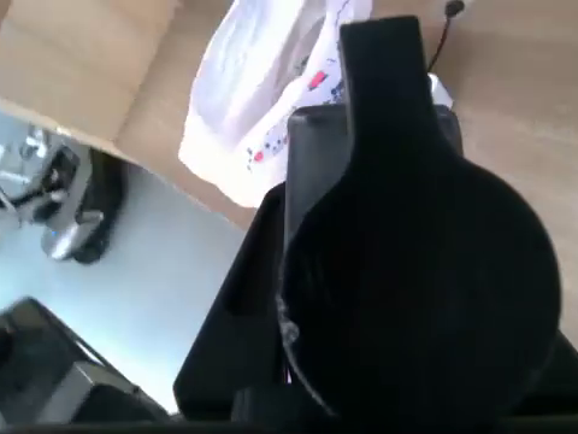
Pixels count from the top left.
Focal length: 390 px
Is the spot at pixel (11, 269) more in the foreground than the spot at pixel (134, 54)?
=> No.
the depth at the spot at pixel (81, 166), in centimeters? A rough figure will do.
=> Around 194 cm.
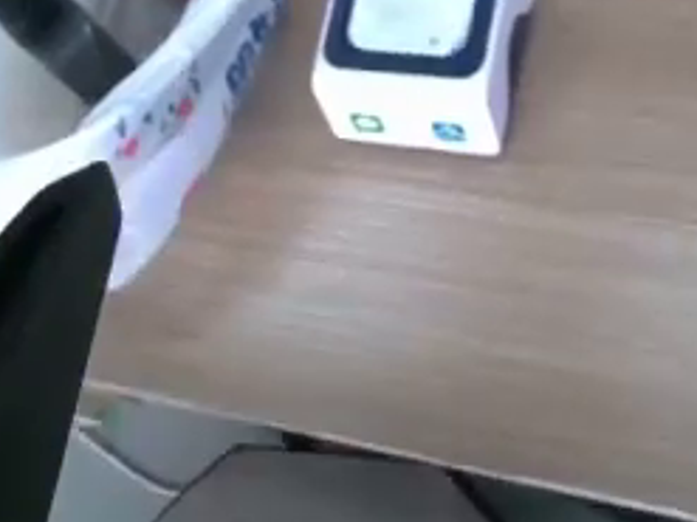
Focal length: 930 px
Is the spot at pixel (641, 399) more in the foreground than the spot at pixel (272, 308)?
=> Yes.
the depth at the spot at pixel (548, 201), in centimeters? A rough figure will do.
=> Around 46 cm.
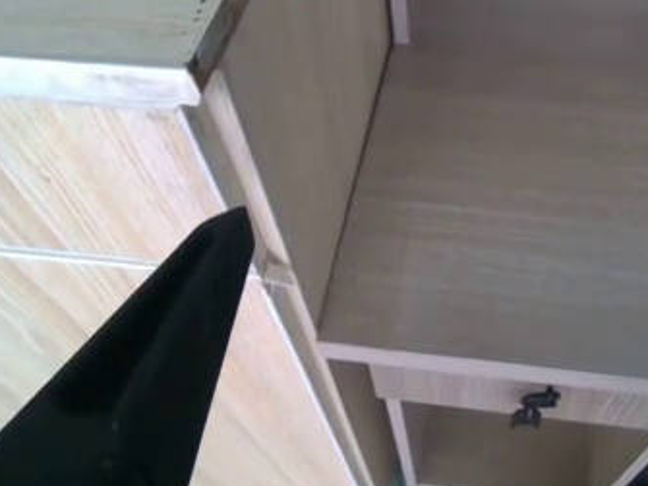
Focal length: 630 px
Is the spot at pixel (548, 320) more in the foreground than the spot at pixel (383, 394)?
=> Yes.
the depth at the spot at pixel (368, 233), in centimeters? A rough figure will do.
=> Around 51 cm.
